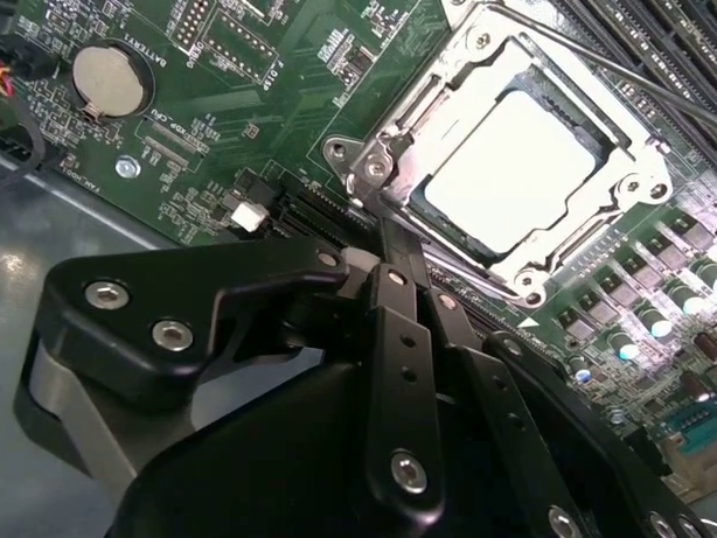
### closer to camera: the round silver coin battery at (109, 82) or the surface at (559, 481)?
the surface at (559, 481)

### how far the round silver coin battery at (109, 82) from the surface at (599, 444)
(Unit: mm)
158 mm

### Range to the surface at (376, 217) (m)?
0.163 m

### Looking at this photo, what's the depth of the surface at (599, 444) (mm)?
92 mm

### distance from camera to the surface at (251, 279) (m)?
0.091 m

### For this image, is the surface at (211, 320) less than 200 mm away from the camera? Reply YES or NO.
YES

